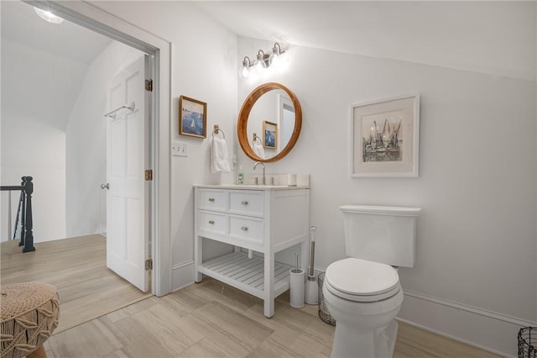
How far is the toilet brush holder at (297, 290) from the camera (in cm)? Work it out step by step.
Edges: (297, 268), (297, 308)
Real size: about 28.9 cm
Apparent size = 308 - 268 = 40 px
Focal length: about 240 px
Distance from the camera = focal length * real size / apparent size = 240 * 28.9 / 40 = 173.4 cm
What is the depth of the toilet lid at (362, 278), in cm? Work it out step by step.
Edges: (326, 271), (398, 281)
Real size: about 35.5 cm
Apparent size = sqrt((398 - 326)^2 + (281 - 271)^2) = 73 px
Distance from the camera = focal length * real size / apparent size = 240 * 35.5 / 73 = 116.7 cm
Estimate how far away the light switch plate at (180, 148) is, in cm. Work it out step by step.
Edges: (171, 149), (187, 149)
Real size: about 13.6 cm
Apparent size = 187 - 171 = 16 px
Distance from the camera = focal length * real size / apparent size = 240 * 13.6 / 16 = 204.0 cm
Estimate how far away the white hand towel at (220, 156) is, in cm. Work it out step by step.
Edges: (220, 137), (220, 172)
Real size: about 32.7 cm
Apparent size = 172 - 137 = 35 px
Distance from the camera = focal length * real size / apparent size = 240 * 32.7 / 35 = 224.2 cm
